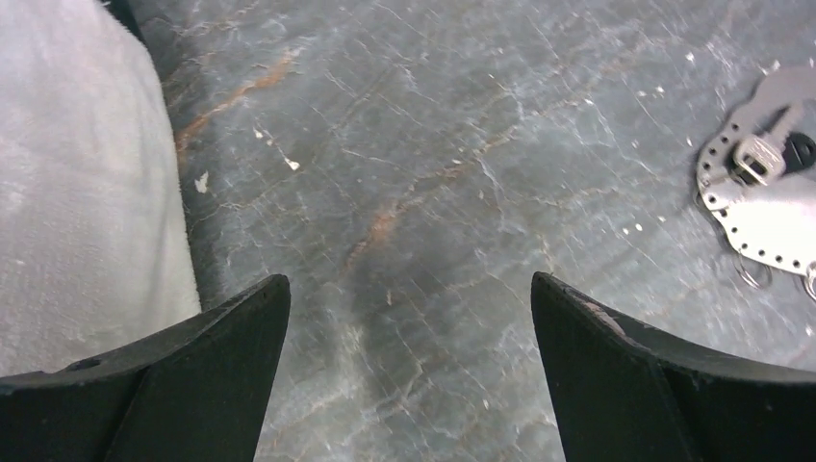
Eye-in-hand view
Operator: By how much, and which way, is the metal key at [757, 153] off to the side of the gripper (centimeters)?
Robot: I'd say 18.4 centimeters right.
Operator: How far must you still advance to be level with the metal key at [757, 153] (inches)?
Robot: 3.5 inches from the fingertips.
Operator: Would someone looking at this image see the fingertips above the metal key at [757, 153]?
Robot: No.
